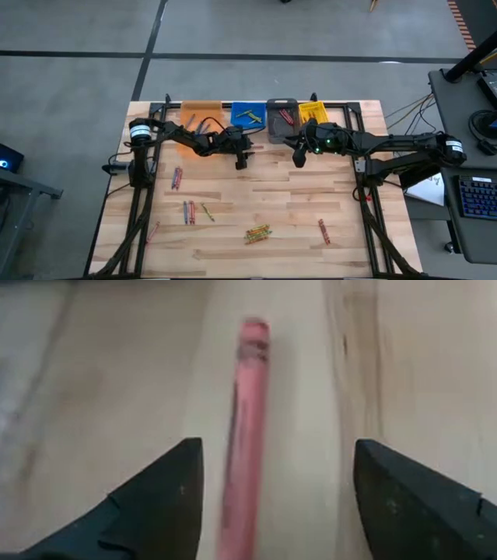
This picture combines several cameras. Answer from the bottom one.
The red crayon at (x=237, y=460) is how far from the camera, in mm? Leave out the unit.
117
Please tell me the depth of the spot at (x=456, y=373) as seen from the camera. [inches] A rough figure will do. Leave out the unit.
5
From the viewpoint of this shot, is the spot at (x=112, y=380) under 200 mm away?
Yes.
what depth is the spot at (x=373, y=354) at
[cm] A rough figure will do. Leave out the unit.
13
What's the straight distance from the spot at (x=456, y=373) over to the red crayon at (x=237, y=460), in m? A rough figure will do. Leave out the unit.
0.06
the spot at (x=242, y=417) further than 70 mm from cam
Yes.
